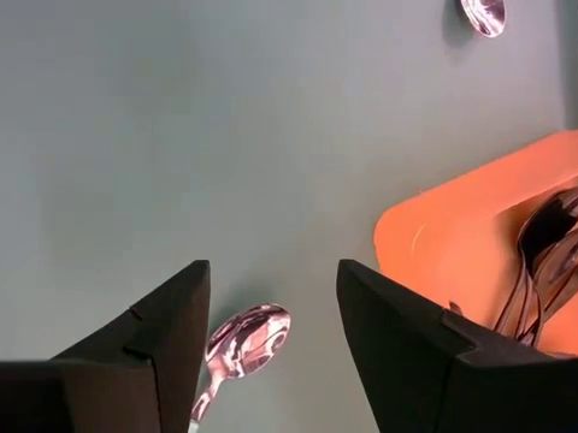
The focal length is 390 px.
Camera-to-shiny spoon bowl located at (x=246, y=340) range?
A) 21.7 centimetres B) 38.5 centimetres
A)
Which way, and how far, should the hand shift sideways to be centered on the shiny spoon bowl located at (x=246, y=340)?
left: 1.1 centimetres
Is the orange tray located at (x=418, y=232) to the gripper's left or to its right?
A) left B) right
B)
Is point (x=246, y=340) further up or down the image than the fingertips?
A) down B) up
A)
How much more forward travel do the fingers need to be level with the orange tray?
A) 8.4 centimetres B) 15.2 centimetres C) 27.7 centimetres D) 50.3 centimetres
A)
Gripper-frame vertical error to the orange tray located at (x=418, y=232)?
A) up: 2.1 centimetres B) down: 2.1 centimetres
B)
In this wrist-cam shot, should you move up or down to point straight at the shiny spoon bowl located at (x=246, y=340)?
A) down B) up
A)
